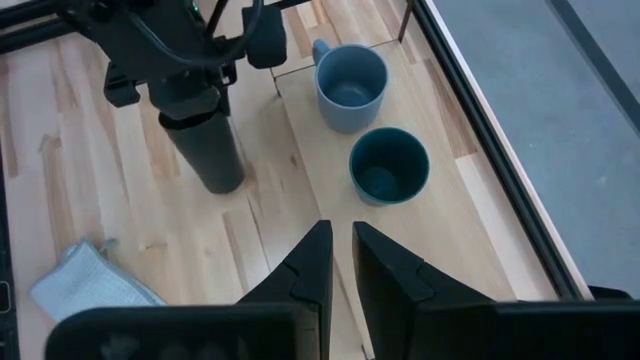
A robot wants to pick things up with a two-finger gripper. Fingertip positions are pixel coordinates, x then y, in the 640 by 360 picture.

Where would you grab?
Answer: [[339, 136], [344, 98]]

